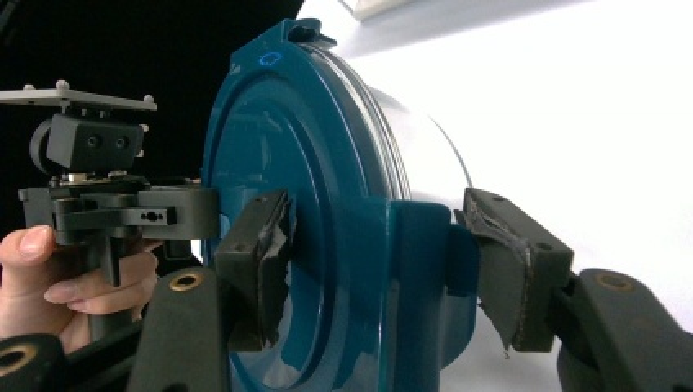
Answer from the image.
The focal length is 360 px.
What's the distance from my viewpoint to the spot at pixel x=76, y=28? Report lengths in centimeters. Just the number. 84.0
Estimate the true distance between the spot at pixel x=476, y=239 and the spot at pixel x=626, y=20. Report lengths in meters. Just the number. 0.157
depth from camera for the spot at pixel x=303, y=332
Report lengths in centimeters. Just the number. 9.5
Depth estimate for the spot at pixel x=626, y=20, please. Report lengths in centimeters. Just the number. 16.4
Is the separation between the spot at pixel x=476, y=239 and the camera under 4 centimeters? no
